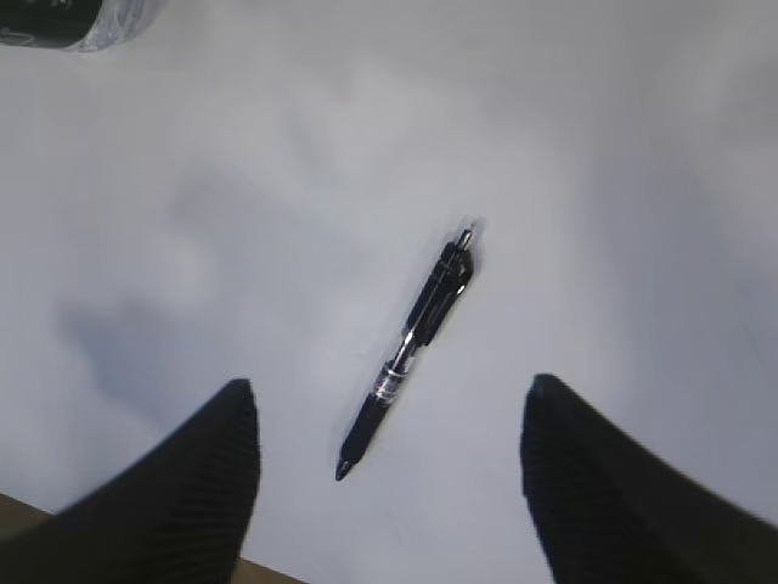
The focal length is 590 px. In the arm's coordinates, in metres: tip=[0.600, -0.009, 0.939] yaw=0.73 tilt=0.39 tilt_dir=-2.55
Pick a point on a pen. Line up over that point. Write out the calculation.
Pen: at (452, 273)
Where the gripper would land: (510, 210)
Error right in the picture ≈ -0.020 m
Error up in the picture ≈ -0.027 m
Picture right, in the arm's axes = (cos(yaw), sin(yaw)) = (cos(0.73), sin(0.73)) = (0.745, 0.667)
Picture up, in the arm's axes = (-sin(yaw), cos(yaw)) = (-0.667, 0.745)
Move = error right × picture right + error up × picture up = -0.020 × (0.745, 0.667) + (-0.027) × (-0.667, 0.745) = (0.003, -0.033) m
New position = tip + move = (0.600, -0.009) + (0.003, -0.033) = (0.603, -0.042) m
Length of the move = √(0.003² + (-0.033)²) = 0.033 m
Lined up before moving (within 0.02 m)? 0.033 ≥ 0.02, so no
